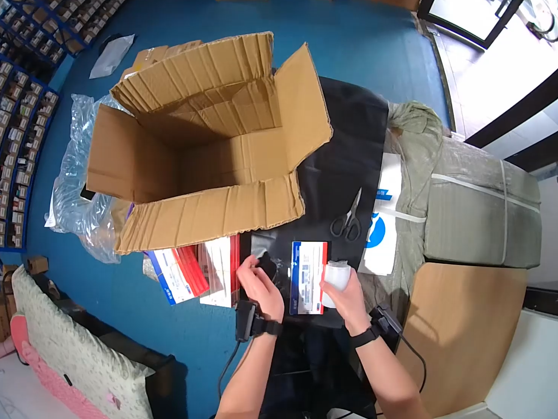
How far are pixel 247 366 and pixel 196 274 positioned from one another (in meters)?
0.20

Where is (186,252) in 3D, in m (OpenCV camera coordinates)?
(-0.178, 0.084, 0.420)

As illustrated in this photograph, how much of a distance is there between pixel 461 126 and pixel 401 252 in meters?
1.37

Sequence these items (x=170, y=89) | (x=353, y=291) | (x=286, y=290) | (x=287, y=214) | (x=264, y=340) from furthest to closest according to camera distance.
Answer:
(x=286, y=290)
(x=353, y=291)
(x=264, y=340)
(x=170, y=89)
(x=287, y=214)

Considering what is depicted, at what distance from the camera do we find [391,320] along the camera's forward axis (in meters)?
0.36

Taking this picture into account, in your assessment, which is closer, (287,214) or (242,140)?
(287,214)

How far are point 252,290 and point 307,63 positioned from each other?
0.37m

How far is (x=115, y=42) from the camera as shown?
1360 mm

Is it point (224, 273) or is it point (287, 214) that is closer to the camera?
point (287, 214)

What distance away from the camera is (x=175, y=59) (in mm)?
264

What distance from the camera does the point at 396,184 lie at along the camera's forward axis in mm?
487

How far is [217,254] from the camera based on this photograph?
17.30 inches

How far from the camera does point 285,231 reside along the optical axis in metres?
0.49

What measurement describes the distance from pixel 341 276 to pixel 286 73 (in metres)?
0.36

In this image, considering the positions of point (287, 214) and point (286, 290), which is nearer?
point (287, 214)

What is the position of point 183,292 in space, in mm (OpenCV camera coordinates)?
(-174, 153, 382)

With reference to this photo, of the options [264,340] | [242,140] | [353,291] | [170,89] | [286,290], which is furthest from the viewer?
[242,140]

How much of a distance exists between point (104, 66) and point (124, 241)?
7.430 ft

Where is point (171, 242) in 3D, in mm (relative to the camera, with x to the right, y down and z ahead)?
(-133, 41, 263)

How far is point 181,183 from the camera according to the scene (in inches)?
18.42

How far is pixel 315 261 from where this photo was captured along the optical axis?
0.46 meters

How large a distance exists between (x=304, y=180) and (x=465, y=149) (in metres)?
0.50

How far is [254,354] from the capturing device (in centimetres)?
35.6
